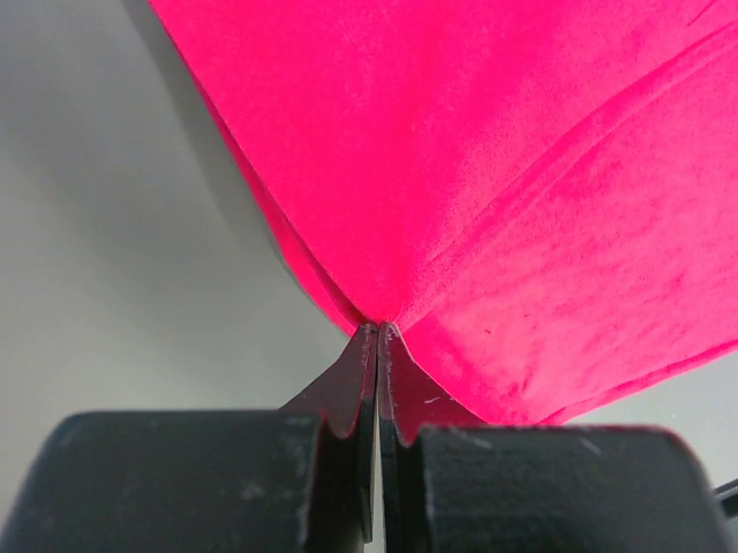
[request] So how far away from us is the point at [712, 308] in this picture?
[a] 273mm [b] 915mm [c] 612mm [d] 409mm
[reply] a
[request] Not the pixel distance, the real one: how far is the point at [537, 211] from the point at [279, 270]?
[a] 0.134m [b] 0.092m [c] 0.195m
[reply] a
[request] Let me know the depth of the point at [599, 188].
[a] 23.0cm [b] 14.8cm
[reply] a
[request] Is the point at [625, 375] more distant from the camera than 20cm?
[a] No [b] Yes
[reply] b
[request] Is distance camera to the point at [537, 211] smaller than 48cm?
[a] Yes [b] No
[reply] a
